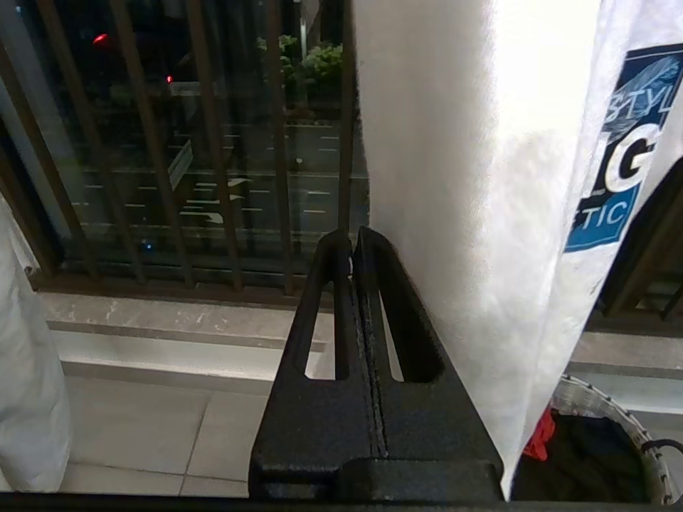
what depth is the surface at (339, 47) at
83.0cm

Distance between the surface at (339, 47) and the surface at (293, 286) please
64.9cm

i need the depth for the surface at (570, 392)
91.6cm

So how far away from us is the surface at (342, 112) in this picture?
91.7cm

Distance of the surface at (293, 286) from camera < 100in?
Yes

